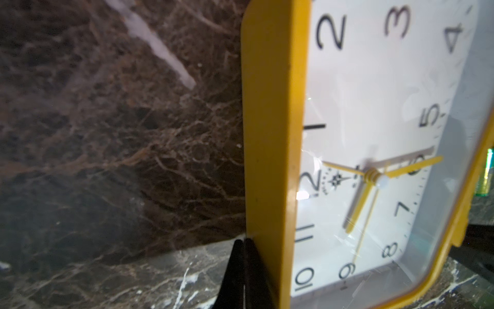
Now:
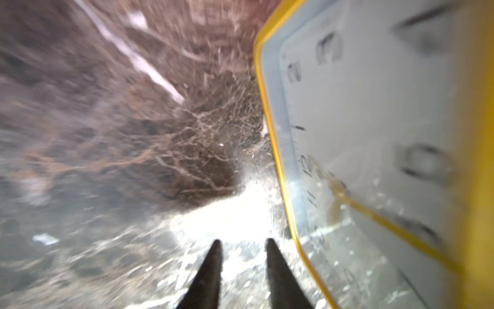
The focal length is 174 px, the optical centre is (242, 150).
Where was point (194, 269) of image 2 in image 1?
[194, 289]
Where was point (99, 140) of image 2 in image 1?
[74, 132]
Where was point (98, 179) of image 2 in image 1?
[74, 184]
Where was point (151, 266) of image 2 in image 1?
[143, 289]
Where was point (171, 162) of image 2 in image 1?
[174, 165]
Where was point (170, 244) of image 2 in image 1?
[168, 263]
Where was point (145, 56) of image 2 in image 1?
[146, 17]
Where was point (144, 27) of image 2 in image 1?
out of view
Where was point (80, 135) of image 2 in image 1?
[45, 124]
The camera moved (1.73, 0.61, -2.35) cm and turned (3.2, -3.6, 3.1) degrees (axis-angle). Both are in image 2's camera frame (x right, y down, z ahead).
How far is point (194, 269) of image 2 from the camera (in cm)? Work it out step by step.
Match in image 1: (194, 289)
Lens distortion: small, but non-square pixels can throw off triangulation
Depth by eye ≈ 12.8 cm
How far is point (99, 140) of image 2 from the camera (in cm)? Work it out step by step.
Match in image 1: (74, 132)
Lens distortion: small
With the camera's turn undone = (74, 132) rotated by (-3.2, 3.6, -3.1) degrees = (94, 151)
Parallax in y = 151 - 140 = 11 px
Pixels from centre = 151 - 150 = 1 px
Depth = (focal length · move down - pixels from centre · move ahead) / parallax = (174 · 0.61 - 1 · (-2.35)) / 11 = (106.14 - (-2.35)) / 11 = 108.49 / 11 = 9.9 cm
